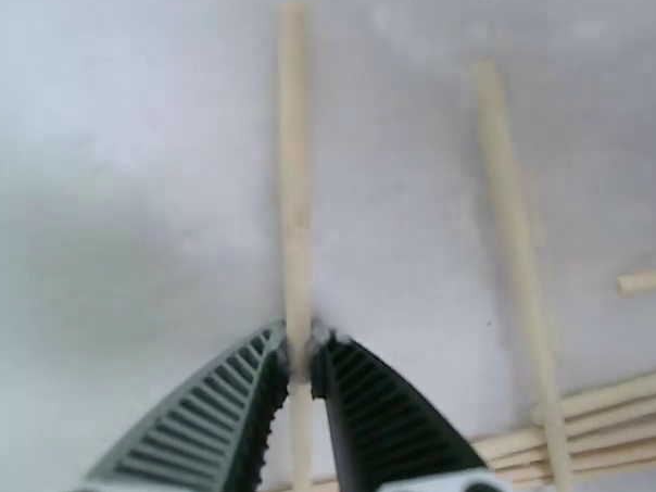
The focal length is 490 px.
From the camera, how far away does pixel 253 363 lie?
0.12 m

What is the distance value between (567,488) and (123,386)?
166 mm

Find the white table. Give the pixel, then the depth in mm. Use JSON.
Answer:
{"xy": [105, 203], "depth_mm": 113}

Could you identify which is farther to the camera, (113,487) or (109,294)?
(109,294)

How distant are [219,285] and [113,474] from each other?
5.5 cm

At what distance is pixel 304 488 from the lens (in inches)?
7.01

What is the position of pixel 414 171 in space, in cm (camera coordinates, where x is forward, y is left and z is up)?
(11.9, -2.1, 1.8)

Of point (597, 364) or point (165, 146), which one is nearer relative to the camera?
point (165, 146)

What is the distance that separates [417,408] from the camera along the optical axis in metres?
0.10

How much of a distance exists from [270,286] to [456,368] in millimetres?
70

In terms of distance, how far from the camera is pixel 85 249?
11.9 centimetres

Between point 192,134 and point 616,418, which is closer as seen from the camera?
point 192,134

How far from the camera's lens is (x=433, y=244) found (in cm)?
13.2

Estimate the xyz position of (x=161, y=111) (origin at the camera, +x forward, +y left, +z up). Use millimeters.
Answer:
(102, 35, 28)

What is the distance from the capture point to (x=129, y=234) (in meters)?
0.12

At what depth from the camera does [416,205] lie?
0.409ft

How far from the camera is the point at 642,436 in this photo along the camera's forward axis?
18.0 cm

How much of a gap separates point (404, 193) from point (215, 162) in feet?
0.15
